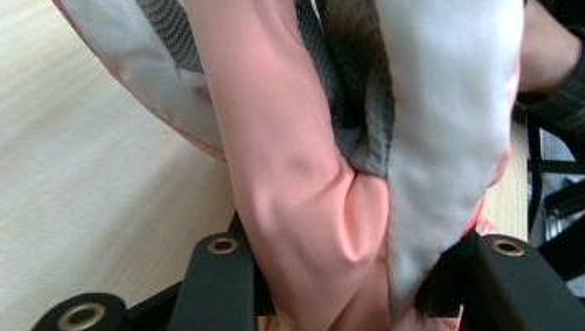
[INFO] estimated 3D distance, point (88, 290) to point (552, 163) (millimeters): 1440
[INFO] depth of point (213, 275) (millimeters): 65
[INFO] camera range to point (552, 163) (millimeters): 1189
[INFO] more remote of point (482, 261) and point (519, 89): point (519, 89)
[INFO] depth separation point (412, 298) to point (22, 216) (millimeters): 67
